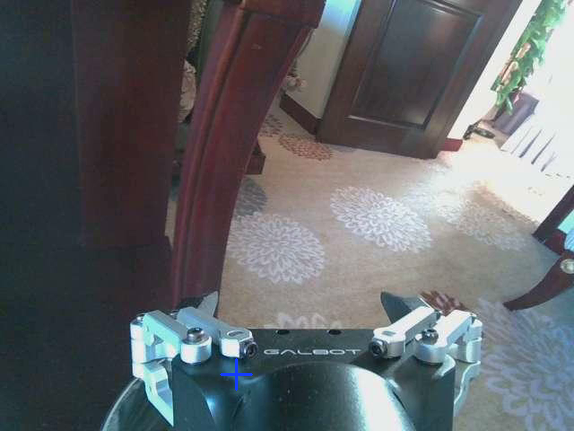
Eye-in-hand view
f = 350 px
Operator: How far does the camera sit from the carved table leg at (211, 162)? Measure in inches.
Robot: About 15.5 inches
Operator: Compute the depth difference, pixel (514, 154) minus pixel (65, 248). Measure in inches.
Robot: About 86.4 inches
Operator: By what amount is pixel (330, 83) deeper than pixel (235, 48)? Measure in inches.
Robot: About 61.0 inches
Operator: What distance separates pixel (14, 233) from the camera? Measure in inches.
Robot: About 27.8 inches
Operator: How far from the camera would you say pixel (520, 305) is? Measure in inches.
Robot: About 44.9 inches
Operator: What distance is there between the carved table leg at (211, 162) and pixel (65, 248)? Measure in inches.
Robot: About 22.3 inches
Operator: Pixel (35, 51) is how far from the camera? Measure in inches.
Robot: About 21.6 inches
